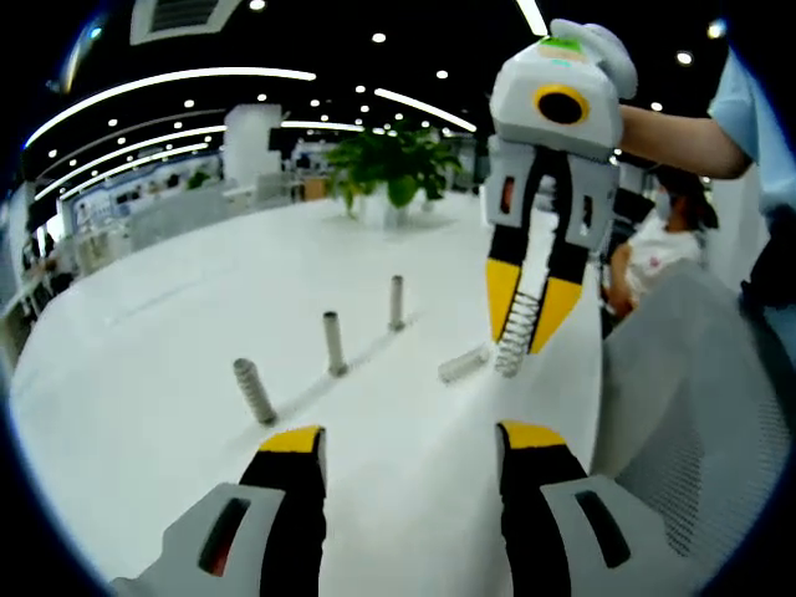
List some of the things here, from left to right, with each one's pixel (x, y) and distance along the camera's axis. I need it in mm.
1. green potted plant: [199, 177], 1937 mm
2. green potted plant: [386, 172], 576 mm

